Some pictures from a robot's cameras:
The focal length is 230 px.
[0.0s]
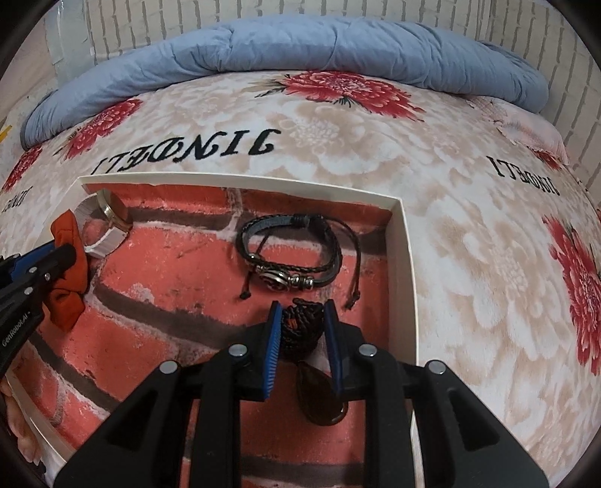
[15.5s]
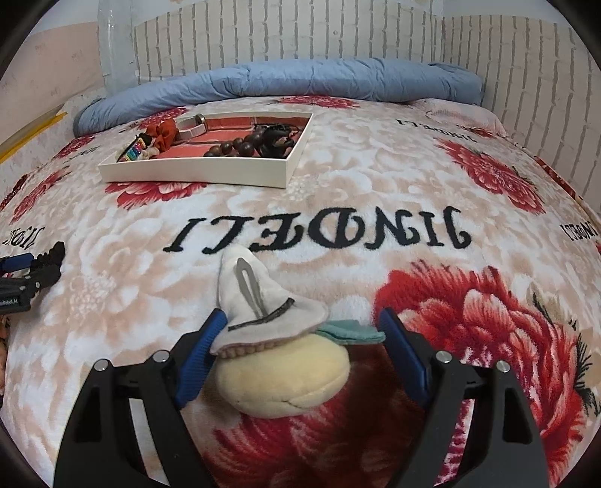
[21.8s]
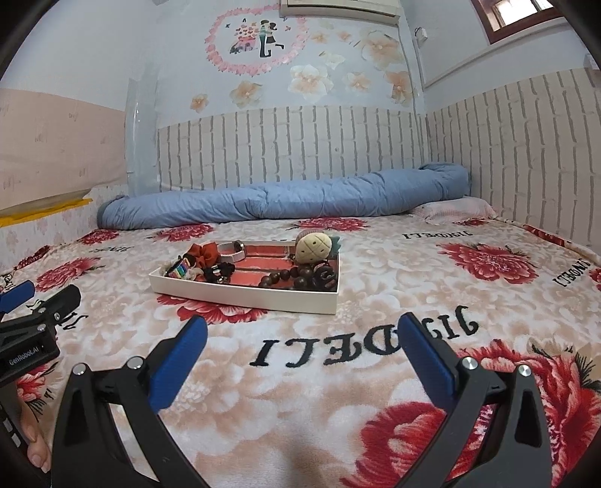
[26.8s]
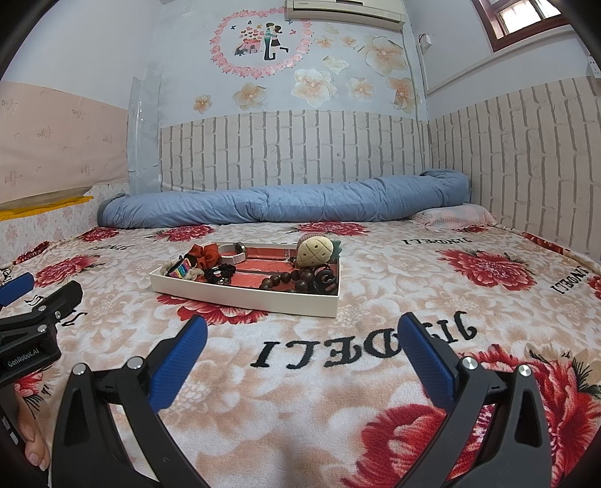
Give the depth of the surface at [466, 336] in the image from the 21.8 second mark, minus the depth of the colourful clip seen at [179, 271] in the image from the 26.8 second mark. -16.2 centimetres
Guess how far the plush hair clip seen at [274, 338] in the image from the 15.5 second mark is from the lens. 8.3 centimetres
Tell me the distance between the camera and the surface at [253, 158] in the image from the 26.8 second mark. 132.8 centimetres
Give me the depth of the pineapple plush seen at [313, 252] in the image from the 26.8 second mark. 34.8 centimetres
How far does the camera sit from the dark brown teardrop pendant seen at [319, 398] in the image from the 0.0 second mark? 10.1 centimetres
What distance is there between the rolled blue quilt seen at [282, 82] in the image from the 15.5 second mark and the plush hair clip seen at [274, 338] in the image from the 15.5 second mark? 89.1 centimetres
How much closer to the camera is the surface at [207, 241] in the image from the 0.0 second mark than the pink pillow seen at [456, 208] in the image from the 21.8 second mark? 67.7 centimetres
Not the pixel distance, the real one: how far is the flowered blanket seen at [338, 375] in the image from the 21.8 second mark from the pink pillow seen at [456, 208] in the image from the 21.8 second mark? 95.1 centimetres
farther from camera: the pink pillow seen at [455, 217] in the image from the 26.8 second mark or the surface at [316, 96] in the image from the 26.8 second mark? the surface at [316, 96] in the image from the 26.8 second mark
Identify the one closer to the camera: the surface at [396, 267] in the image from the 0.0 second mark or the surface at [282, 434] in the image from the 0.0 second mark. the surface at [282, 434] in the image from the 0.0 second mark
